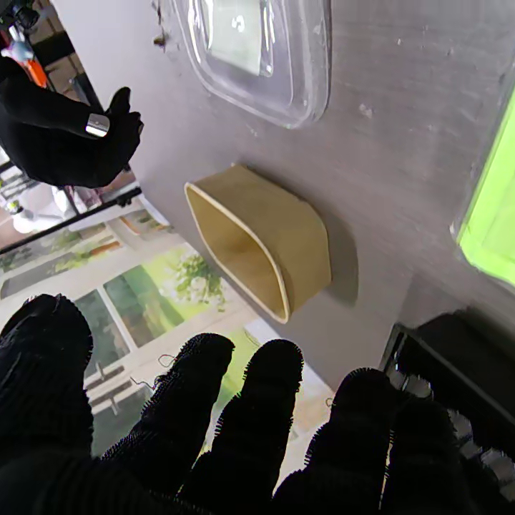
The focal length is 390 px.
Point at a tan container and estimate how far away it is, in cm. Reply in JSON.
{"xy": [258, 224], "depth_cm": 32.2}
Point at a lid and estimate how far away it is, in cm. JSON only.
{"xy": [255, 40], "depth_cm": 27.1}
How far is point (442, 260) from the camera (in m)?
0.230
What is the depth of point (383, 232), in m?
0.263
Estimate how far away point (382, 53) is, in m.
0.190
